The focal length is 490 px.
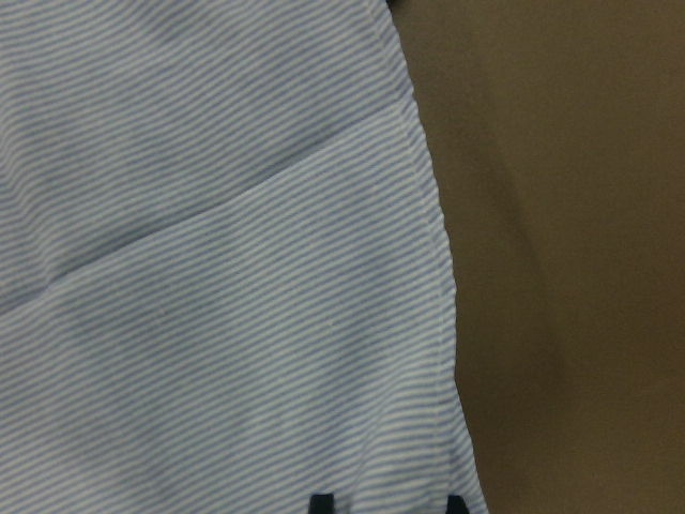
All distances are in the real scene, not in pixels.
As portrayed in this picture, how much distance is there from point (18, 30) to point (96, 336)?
0.337ft

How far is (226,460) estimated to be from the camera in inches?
5.94

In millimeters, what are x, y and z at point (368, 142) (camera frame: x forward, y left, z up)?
(153, -8, 35)

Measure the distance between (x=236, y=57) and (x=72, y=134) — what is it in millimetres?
58

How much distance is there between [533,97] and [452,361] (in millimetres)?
93

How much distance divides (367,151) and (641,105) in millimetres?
97

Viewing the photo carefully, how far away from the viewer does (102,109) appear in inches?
6.36

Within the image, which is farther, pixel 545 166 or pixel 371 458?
pixel 545 166

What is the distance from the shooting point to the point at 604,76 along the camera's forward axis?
0.169 metres

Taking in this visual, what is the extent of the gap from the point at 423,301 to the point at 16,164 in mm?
135

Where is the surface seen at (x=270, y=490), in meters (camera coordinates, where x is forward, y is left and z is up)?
(0.149, 0.022, -0.071)

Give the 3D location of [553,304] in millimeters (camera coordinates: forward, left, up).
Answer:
(163, -69, -16)

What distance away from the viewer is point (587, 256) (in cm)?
16.4

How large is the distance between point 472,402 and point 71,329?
128 millimetres

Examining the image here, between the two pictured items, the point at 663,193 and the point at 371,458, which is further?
the point at 663,193

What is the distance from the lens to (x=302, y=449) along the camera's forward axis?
5.94 inches

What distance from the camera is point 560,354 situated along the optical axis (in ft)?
0.530

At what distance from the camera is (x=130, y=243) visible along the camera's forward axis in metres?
0.156

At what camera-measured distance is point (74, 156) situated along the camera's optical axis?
15.8cm

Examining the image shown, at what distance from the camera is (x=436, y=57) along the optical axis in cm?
16.9
